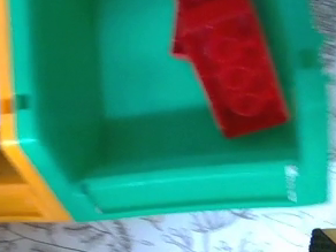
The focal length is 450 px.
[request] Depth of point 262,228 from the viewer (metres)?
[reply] 0.236 m
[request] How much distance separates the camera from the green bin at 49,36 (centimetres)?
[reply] 20.0 cm
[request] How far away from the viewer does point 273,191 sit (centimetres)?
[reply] 20.0 cm
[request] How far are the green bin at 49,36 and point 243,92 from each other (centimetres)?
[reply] 9.2 cm
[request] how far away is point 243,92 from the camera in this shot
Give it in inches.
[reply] 8.1 in
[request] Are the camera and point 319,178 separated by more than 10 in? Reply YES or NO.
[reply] NO
